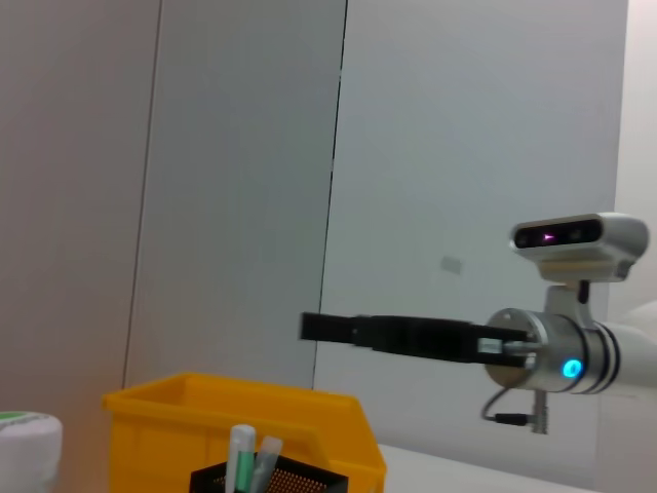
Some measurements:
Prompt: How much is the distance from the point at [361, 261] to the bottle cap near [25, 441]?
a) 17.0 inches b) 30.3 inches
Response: b

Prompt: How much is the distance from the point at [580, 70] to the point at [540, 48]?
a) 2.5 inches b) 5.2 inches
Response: a

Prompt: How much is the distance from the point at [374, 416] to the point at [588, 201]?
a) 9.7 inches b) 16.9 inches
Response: b

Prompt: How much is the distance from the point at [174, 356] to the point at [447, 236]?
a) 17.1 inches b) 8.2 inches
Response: a

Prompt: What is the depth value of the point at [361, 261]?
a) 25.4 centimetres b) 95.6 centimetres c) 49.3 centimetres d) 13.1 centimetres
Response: b

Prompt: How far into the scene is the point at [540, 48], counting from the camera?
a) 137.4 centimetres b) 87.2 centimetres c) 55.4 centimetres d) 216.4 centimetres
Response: b

